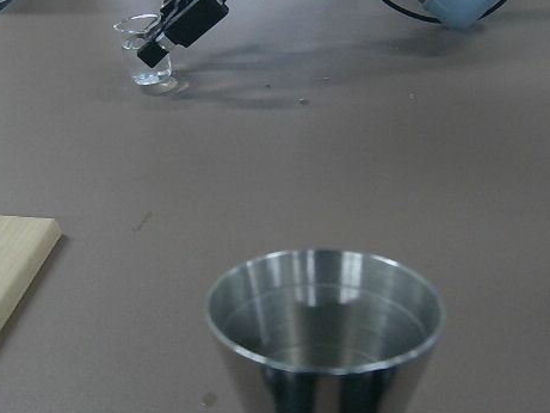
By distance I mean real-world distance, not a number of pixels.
Query: Measure pixel (211,220) to pixel (65,270), straight line. Roughly is fine. Tell me briefly.
Result: Around 11 centimeters, point to point.
Query: how far away is pixel (514,284) from pixel (539,199)
Roughly is fine. Tell me briefly.
Result: About 9 centimeters apart.
Query: How far from the camera would you say pixel (65,270) is? Roughly is fine. Answer in a sentence.
Result: It's 41 centimeters away.
Query: Of pixel (211,220) and pixel (514,284), which one is farther from the camera? Answer in a sentence.
Result: Pixel (211,220) is the farther one.
Query: Judge whether pixel (378,371) lies more than 19 centimeters away from the camera. Reply YES or NO.
Result: NO
Query: Can you tell how far pixel (36,7) is from the camera? Roughly is fine. Answer in a sentence.
Result: Pixel (36,7) sits about 80 centimeters away.
Query: Compare the depth of pixel (493,60) and pixel (539,199). Which is farther? Answer in a sentence.
Result: Pixel (493,60) is the more distant one.
